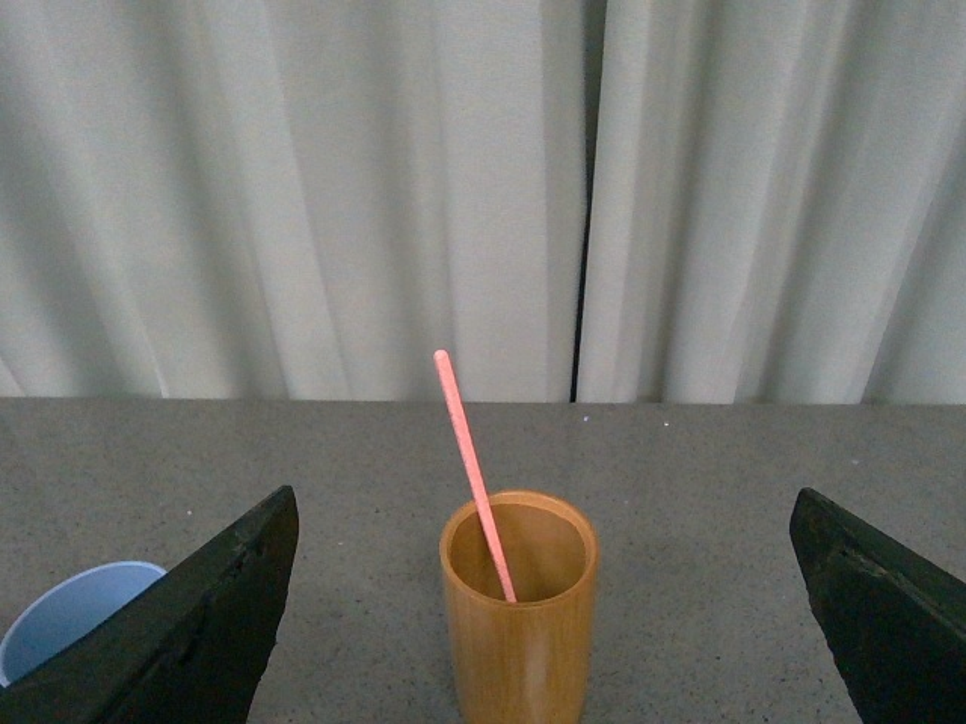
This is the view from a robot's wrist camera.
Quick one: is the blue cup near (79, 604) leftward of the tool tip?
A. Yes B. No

A

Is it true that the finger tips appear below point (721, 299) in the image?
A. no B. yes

B

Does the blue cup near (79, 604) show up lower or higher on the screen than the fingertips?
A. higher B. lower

B

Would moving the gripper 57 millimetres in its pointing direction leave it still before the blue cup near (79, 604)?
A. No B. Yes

B

